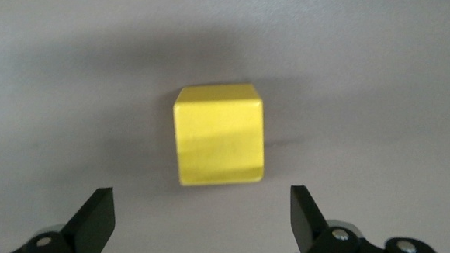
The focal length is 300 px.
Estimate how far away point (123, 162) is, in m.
0.22
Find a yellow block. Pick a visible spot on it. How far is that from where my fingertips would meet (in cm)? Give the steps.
Where the fingertips would meet: pixel (202, 192), depth ≈ 16.4 cm
Yellow block: pixel (217, 118), depth ≈ 17.2 cm
Forward = object depth - fingertip depth = 17.2 - 16.4 = 0.8 cm
Right of the fingertips ≈ 0.8 cm
Down from the fingertips ≈ -3.9 cm
Straight-line distance = sqrt(forward^2 + right^2 + down^2) = sqrt(0.8^2 + 0.8^2 + (-3.9)^2) = 4.1 cm
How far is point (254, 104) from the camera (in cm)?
17.1
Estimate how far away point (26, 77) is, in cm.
20.7
